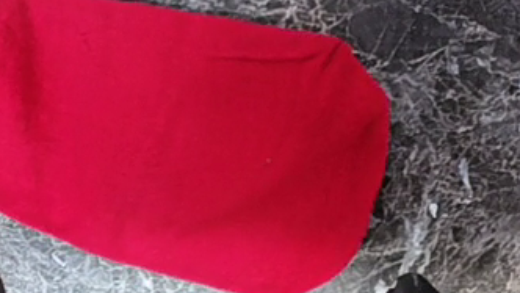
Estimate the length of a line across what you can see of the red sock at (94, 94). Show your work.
True span: about 7.8 cm
Endpoints: (67, 240), (113, 0)
Apparent span = sqrt((113 - 67)^2 + (240 - 0)^2) = 244 px
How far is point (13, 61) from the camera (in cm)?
17.0
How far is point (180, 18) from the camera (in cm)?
15.7
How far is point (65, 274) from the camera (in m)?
0.172
